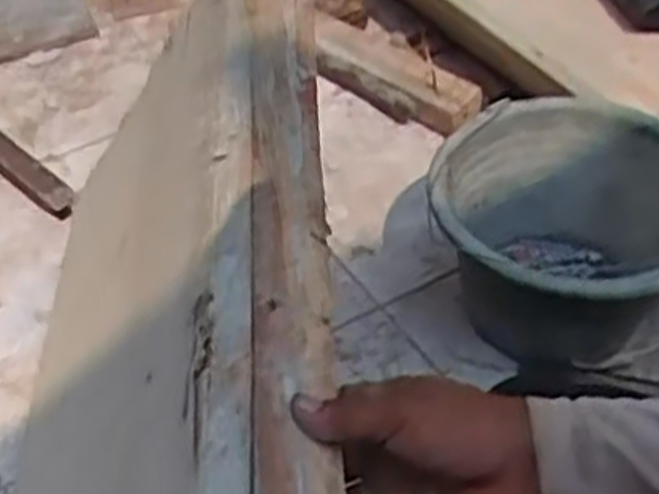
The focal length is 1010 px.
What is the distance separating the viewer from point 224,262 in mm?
593

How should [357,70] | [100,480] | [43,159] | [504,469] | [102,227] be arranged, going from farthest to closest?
[357,70] > [43,159] > [102,227] > [100,480] > [504,469]

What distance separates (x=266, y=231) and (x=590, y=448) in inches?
9.11

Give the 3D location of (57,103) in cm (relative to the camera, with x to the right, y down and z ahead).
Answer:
(-34.3, -18.1, 125.1)

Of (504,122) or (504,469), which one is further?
(504,122)

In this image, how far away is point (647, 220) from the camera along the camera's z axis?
1022mm

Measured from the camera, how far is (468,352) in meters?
0.98

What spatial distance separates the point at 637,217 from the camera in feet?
3.35

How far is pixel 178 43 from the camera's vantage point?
86.3 cm

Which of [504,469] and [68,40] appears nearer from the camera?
[504,469]

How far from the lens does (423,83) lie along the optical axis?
1.24 metres

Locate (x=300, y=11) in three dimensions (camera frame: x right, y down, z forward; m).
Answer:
(-0.024, -0.188, 0.813)

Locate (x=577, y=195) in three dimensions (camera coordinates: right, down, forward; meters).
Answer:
(0.237, -0.050, 1.014)

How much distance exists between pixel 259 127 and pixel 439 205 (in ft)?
0.87

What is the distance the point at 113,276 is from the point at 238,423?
39.8 centimetres

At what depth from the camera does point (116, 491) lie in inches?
23.05

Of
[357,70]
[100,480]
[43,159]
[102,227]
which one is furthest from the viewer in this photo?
[357,70]

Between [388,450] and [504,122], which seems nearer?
[388,450]

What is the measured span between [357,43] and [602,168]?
40.8 cm

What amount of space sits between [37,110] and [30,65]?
0.09 m

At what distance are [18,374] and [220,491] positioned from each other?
539 millimetres

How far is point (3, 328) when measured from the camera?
39.26 inches

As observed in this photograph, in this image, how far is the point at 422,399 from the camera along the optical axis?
52.8 centimetres
